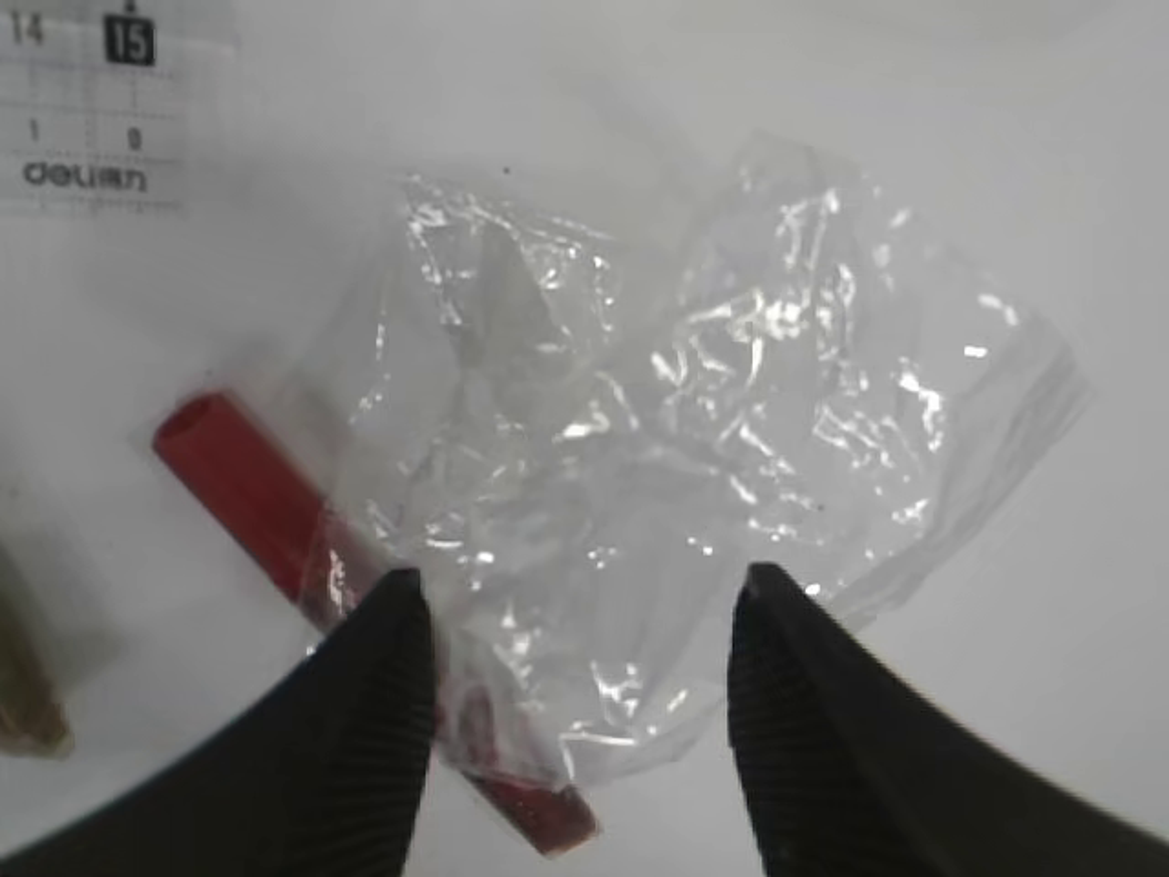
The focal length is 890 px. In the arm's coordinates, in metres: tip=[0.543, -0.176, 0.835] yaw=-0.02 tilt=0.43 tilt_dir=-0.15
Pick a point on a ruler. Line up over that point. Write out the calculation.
Ruler: at (92, 68)
Spot straight below the gripper: (461, 432)
Gap right in the image: about -0.044 m
Gap up in the image: about 0.064 m
Image right, in the arm's axes = (cos(yaw), sin(yaw)) = (cos(-0.02), sin(-0.02)) = (1.000, -0.020)
Image up, in the arm's axes = (-sin(yaw), cos(yaw)) = (0.020, 1.000)
Move = gap right * image right + gap up * image up = -0.044 * (1.000, -0.020) + 0.064 * (0.020, 1.000) = (-0.043, 0.065) m
New position = tip + move = (0.543, -0.176) + (-0.043, 0.065) = (0.500, -0.111) m
Length of the move = sqrt((-0.043)^2 + 0.065^2) = 0.078 m
Already lined up (within 0.02 m)? 0.078 >= 0.02, so no
